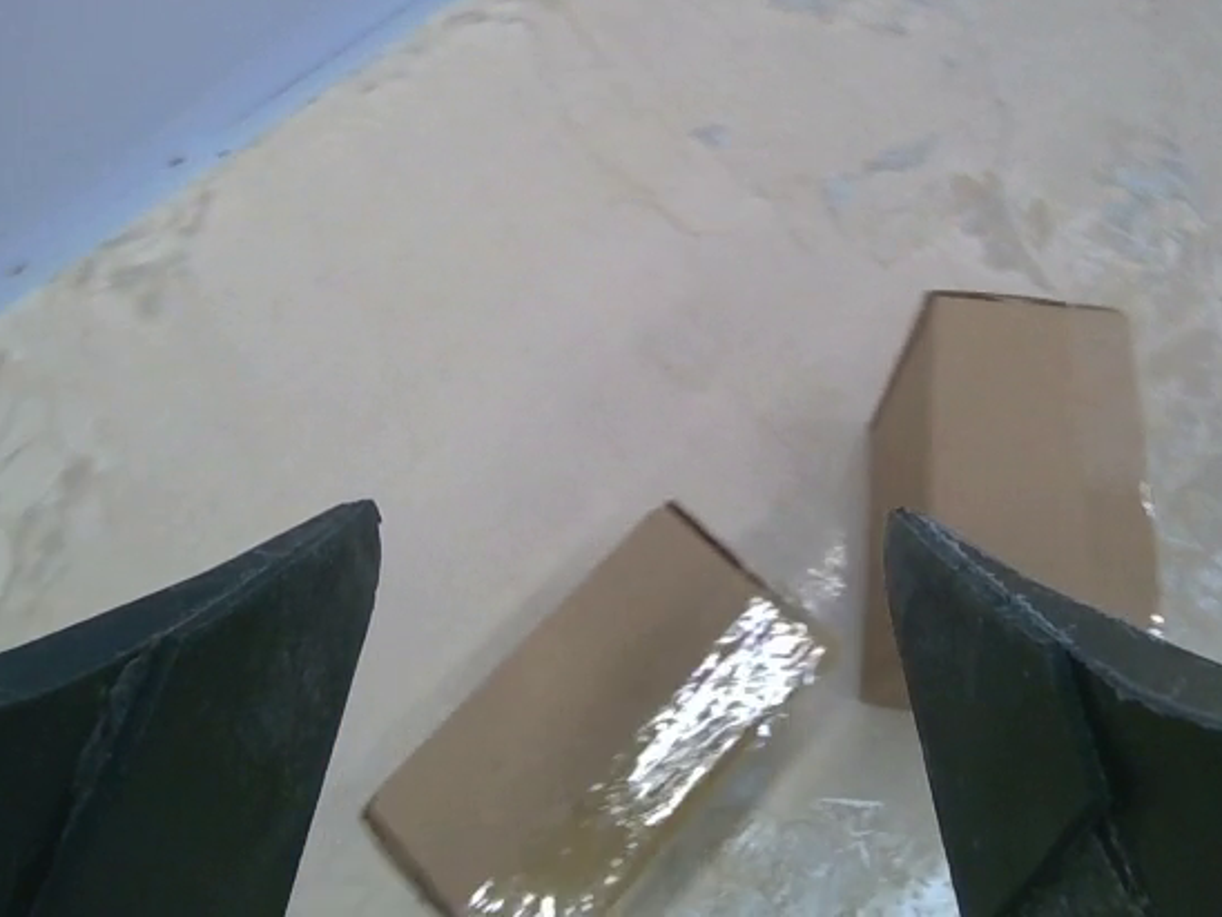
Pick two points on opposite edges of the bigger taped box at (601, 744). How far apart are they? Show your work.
Physical span ≈ 5.8 cm
Endpoints: (511, 656), (679, 819)
Span in pixels = √((679 - 511)² + (819 - 656)²) = 234 px
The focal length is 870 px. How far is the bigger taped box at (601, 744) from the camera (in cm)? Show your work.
Depth = focal length × physical span / span in pixels = 870 × 5.8 / 234 = 21.6 cm
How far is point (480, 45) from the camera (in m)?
0.475
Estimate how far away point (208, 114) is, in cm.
45.8
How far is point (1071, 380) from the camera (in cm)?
25.6
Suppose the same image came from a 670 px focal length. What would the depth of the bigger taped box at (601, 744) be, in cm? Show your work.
Depth = focal length × physical span / span in pixels = 670 × 5.8 / 234 = 16.6 cm
